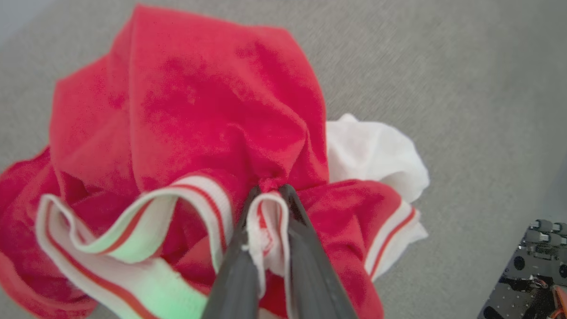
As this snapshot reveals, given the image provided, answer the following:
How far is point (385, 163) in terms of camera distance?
14.9cm

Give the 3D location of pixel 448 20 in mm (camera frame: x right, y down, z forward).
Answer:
(150, -127, 209)

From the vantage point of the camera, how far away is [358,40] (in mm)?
193

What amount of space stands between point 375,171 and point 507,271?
16.1 centimetres

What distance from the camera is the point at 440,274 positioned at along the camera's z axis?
0.179 meters

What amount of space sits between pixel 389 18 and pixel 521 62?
139mm

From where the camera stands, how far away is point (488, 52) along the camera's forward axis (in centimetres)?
21.1

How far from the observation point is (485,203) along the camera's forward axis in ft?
0.626

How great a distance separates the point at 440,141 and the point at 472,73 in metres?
0.075

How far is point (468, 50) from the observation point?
207mm

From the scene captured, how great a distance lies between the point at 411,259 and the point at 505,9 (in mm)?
262

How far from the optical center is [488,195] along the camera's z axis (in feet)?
0.630

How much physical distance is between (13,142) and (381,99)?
300 mm

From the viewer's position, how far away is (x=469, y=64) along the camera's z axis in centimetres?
20.5

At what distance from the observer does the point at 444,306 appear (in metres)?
0.177

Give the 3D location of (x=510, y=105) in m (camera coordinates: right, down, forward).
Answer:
(0.204, -0.048, 0.207)

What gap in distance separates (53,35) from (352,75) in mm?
272

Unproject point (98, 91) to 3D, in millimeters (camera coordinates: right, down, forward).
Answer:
(-91, -34, 109)
